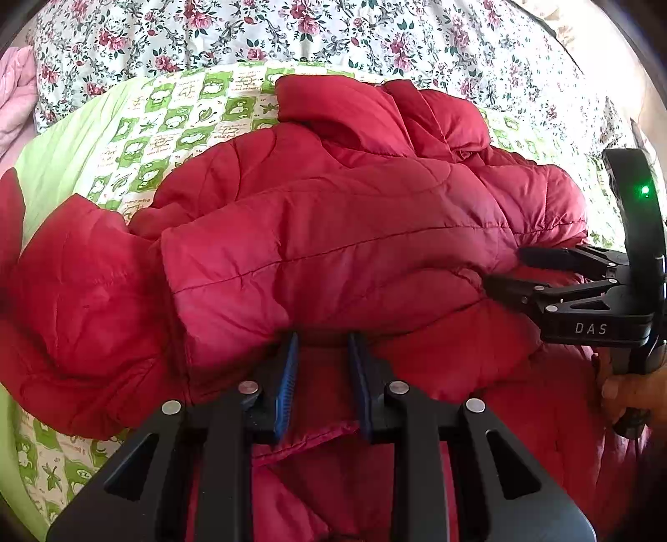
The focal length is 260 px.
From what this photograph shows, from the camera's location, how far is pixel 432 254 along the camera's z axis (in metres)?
0.12

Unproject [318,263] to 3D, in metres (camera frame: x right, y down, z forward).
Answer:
(-0.002, -0.004, 0.111)

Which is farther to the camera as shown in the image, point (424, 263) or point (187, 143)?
point (187, 143)

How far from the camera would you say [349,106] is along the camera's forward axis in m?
0.20

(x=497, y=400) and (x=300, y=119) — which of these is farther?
(x=300, y=119)

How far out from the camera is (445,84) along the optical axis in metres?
0.30

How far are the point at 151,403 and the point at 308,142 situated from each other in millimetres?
211

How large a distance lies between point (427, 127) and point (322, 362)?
0.810 feet

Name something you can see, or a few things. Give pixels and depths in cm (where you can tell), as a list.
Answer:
- red quilted jacket (333, 233): 11.5 cm
- floral sheet (291, 29)

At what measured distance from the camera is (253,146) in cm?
18.7

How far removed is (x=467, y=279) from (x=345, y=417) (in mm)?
100

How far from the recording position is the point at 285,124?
212mm

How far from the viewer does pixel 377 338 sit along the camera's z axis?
121 millimetres

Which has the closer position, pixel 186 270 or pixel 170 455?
pixel 170 455

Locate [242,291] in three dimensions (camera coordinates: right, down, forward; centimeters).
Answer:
(-3.3, 0.8, 10.4)

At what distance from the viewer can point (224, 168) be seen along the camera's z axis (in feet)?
0.55

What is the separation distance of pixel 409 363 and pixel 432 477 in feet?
0.23

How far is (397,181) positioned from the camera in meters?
0.13
